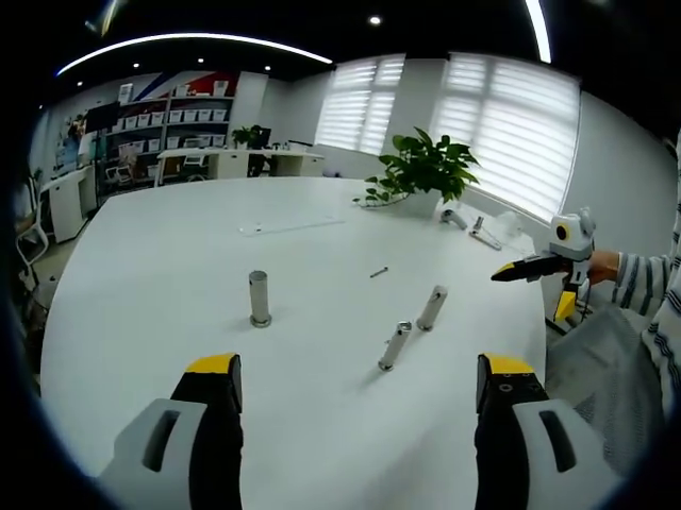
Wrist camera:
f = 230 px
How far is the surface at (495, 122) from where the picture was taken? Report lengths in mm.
1736 mm
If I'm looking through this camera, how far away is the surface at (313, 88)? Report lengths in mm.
3601 mm
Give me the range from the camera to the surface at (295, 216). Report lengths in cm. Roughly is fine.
57 cm
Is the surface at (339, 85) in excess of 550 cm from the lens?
no
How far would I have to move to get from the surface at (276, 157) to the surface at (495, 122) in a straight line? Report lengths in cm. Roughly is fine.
333 cm
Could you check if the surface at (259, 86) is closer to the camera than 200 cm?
no
